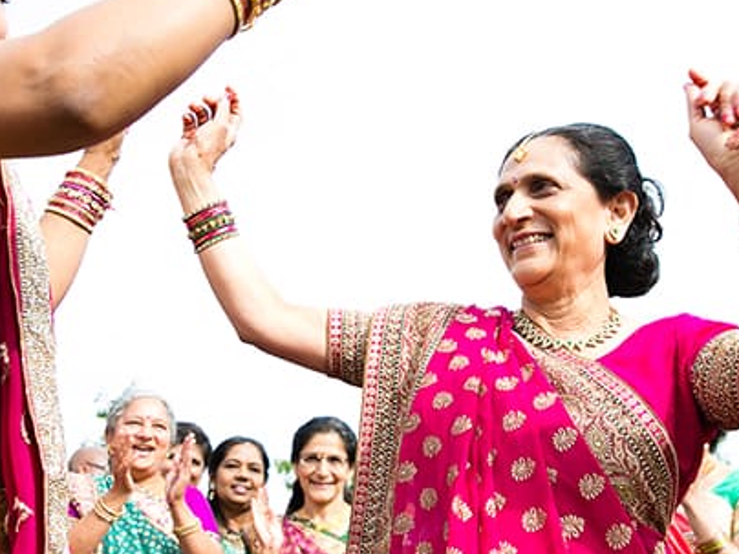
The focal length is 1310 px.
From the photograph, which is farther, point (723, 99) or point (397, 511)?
point (397, 511)

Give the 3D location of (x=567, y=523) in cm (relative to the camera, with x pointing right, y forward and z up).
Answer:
(39, 254, -48)

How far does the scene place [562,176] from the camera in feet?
9.49

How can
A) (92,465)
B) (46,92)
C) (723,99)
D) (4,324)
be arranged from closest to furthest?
(46,92), (4,324), (723,99), (92,465)

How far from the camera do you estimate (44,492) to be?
5.23 feet

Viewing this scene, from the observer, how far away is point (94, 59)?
1.27 m

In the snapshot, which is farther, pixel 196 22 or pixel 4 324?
pixel 4 324

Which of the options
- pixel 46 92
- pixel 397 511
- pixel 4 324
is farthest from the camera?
pixel 397 511

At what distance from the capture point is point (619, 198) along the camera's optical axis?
2.98 meters

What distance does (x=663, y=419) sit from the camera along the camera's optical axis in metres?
2.58

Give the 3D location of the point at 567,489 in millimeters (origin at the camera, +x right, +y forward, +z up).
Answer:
(391, 2564, -418)

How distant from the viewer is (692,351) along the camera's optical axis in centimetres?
265

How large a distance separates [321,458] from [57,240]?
3716mm

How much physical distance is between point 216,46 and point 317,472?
453 centimetres

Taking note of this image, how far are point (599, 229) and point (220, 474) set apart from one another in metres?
3.55

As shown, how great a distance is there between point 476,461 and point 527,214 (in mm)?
574

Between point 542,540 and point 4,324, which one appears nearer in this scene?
point 4,324

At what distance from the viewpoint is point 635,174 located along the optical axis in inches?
119

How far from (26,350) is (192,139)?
1.41 metres

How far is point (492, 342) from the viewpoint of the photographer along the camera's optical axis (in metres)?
2.83

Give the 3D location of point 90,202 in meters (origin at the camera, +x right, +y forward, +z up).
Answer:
(-0.49, 2.30, 0.13)

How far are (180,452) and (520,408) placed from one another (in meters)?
2.93

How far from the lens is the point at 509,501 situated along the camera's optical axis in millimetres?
2572
